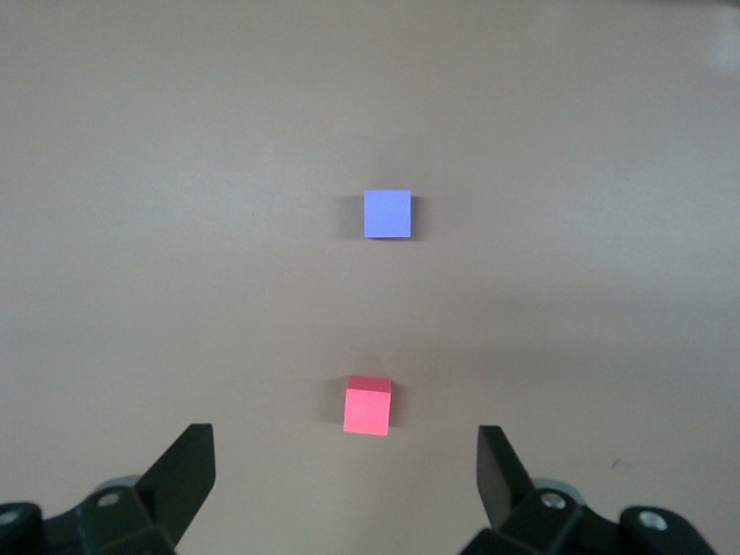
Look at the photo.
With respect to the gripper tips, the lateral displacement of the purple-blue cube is 2.6 cm to the right.
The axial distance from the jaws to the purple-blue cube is 43.0 cm.
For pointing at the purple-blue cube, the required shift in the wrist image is up.
